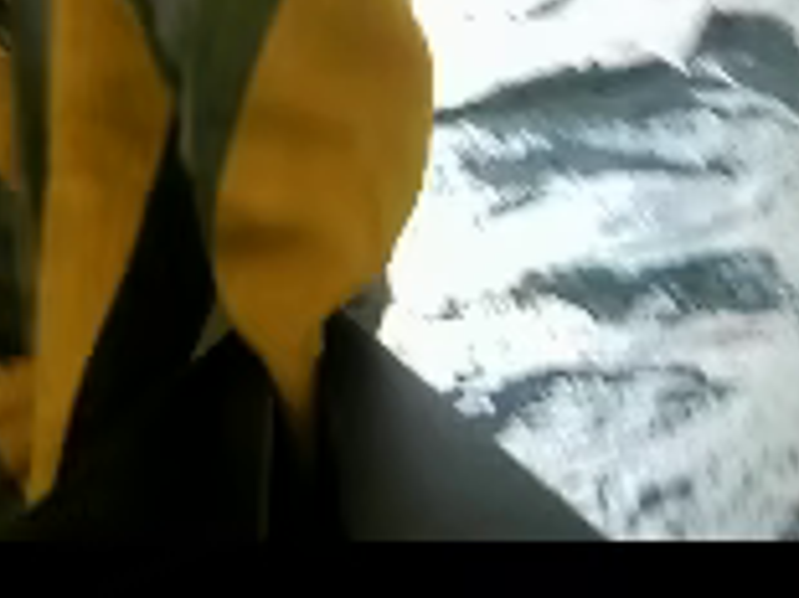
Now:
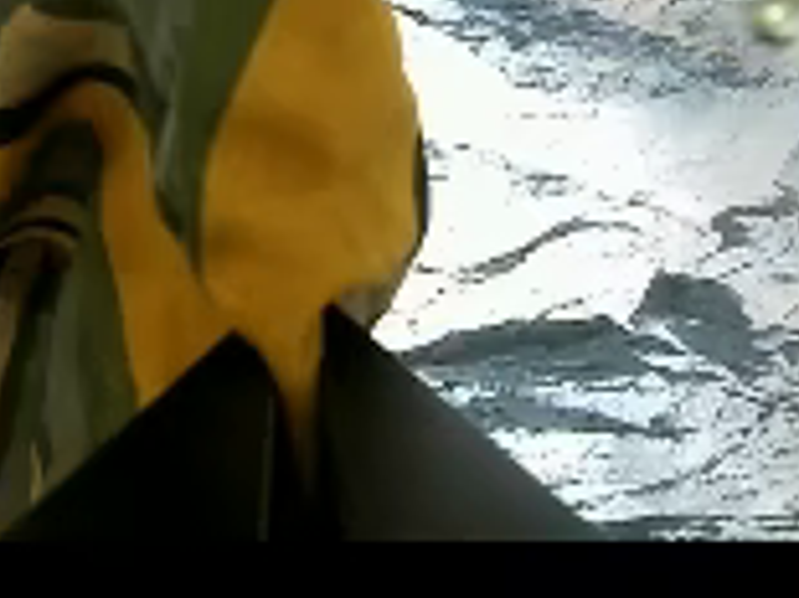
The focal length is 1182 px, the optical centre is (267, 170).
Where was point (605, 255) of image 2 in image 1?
[650, 10]
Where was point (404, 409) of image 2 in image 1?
on the gripper
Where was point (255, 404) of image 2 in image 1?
on the gripper
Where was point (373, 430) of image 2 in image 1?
on the gripper
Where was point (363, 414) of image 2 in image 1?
on the gripper
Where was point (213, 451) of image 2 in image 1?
on the gripper
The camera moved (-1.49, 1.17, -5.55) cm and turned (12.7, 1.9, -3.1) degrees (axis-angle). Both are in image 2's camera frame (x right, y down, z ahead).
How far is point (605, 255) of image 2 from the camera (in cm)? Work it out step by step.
Match in image 1: (650, 10)
Lens distortion: small
With the camera's turn undone = (650, 10) rotated by (-12.7, -1.9, 3.1) degrees = (607, 293)
Disparity in y = 293 - 255 = 38 px
Pixels from centre = 293 - 170 = 123 px
Depth = (focal length * move down - pixels from centre * move ahead) / disparity = (1182 * 1.17 - 123 * (-5.55)) / 38 = (1382.94 - (-682.65)) / 38 = 2065.59 / 38 = 54.4 cm
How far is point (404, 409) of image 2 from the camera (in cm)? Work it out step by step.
Match in image 1: it moves with the camera, so can't triangulate
Estimated depth ≈ 12.7 cm
